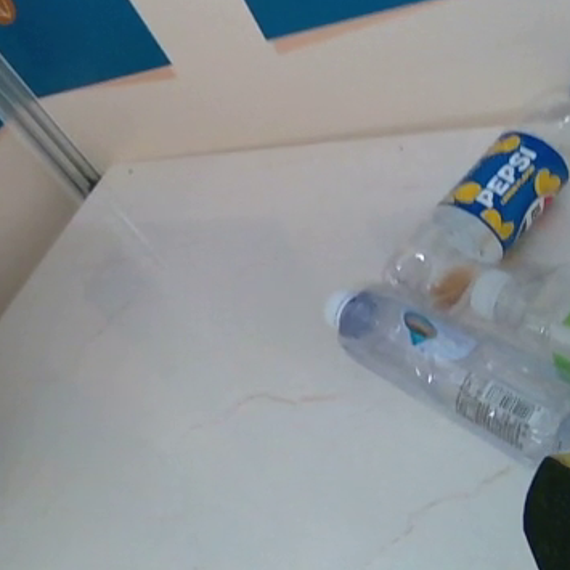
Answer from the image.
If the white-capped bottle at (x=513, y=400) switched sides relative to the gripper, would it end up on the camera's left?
Yes.

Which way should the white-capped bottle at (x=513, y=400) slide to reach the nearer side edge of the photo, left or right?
Right.

